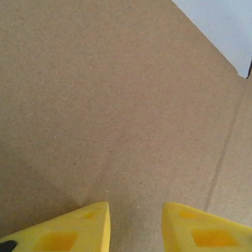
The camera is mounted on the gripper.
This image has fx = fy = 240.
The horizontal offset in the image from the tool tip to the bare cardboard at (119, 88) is 0.3 in left.
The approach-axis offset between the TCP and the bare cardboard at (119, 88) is 1.4 in.
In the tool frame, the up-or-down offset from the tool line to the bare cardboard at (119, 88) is 1.6 in up.
